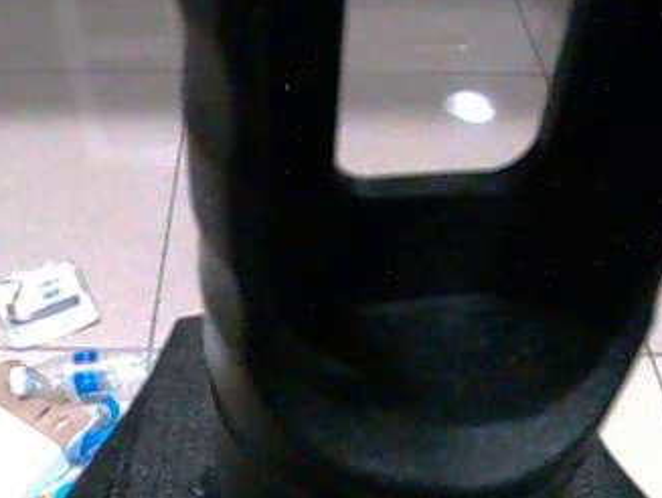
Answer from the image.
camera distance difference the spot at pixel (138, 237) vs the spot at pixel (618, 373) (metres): 0.899
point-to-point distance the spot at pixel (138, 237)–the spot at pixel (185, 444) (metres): 0.919
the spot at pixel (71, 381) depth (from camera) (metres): 0.792
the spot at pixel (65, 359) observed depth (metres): 0.830
